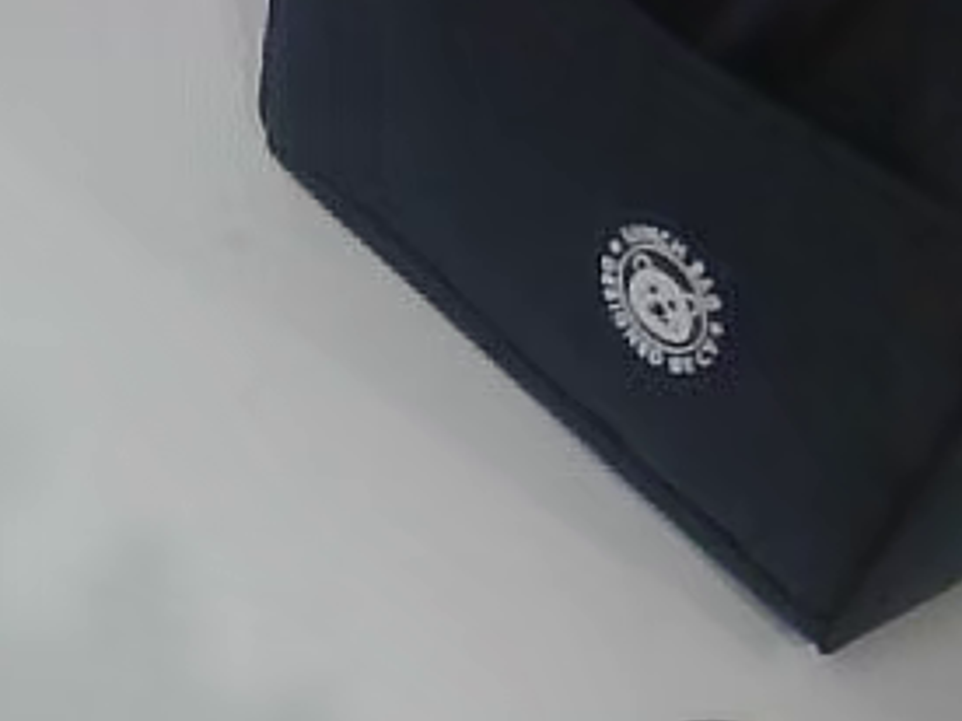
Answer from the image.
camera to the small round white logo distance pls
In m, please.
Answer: 0.359
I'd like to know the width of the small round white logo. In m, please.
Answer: 0.034
